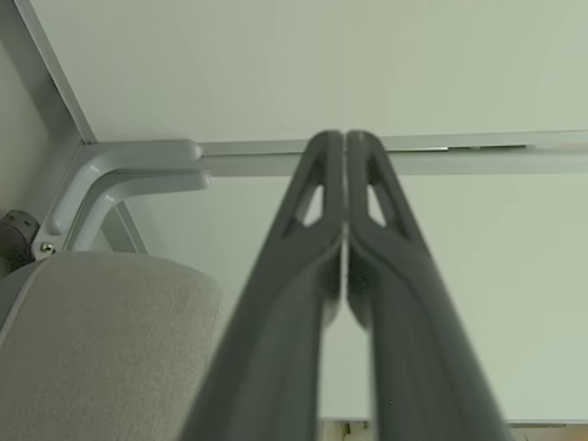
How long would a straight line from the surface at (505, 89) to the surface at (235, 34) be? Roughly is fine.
36 cm.

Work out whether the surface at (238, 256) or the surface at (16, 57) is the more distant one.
The surface at (238, 256).

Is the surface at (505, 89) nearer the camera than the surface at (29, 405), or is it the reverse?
The surface at (29, 405).

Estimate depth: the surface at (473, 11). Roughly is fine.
67 cm.

